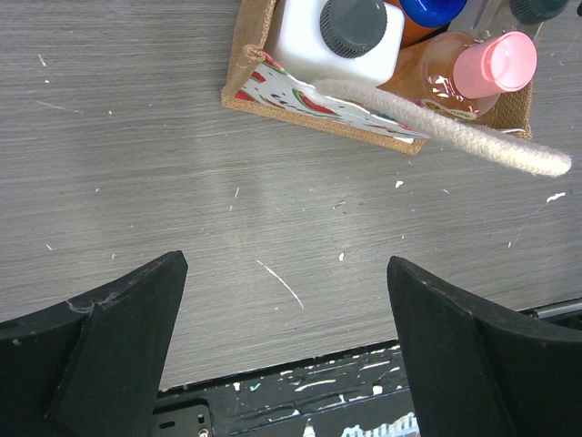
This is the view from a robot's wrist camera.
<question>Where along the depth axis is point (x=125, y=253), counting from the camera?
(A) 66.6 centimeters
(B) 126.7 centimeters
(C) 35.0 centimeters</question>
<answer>(C)</answer>
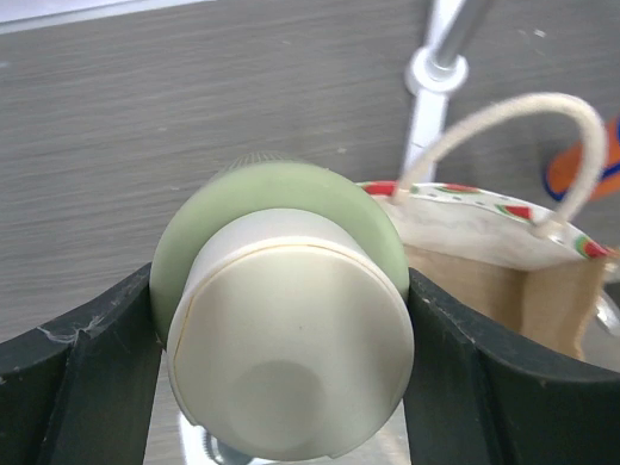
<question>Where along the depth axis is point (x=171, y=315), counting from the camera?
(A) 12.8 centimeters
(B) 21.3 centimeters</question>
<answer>(A)</answer>
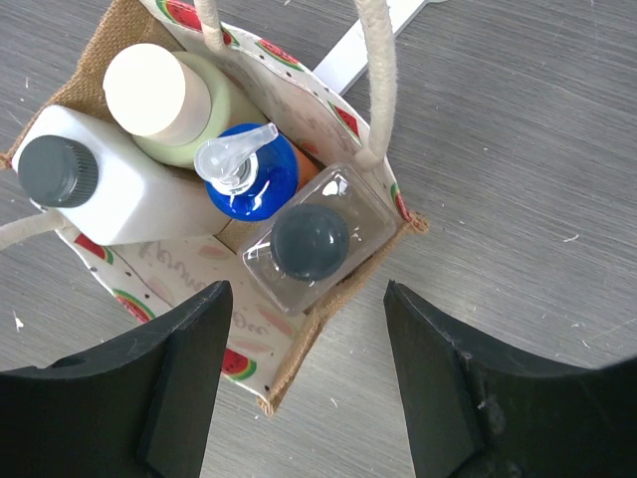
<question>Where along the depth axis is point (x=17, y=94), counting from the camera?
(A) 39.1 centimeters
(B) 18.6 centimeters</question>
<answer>(A)</answer>
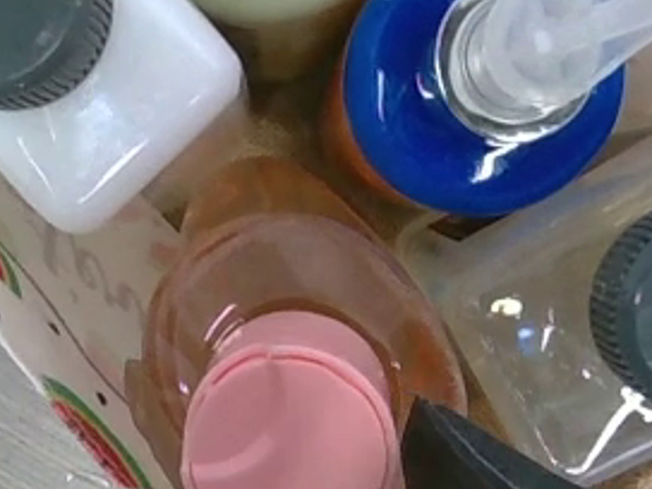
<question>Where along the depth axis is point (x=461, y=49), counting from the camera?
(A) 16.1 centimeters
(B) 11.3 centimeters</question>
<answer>(A)</answer>
